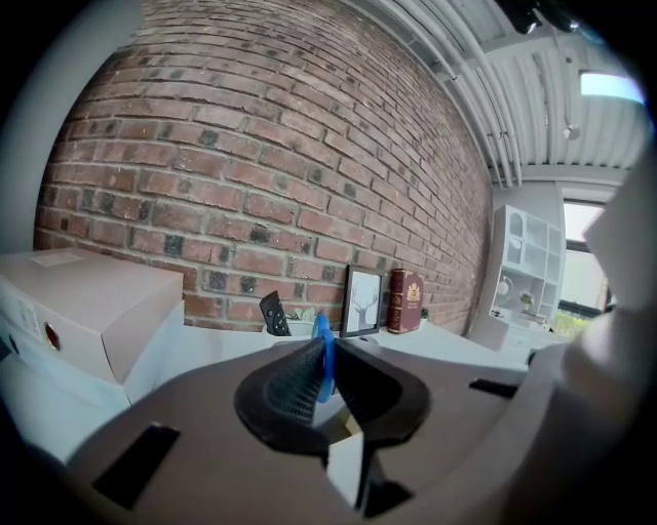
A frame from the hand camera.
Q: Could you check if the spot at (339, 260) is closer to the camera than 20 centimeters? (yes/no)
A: no
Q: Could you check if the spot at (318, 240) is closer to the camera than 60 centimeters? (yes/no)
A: yes
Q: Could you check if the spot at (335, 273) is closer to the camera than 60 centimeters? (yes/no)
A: yes
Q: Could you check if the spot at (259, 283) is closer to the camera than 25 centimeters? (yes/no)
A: no
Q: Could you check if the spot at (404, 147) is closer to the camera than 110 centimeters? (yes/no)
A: yes
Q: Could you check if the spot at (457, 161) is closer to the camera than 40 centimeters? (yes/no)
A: no
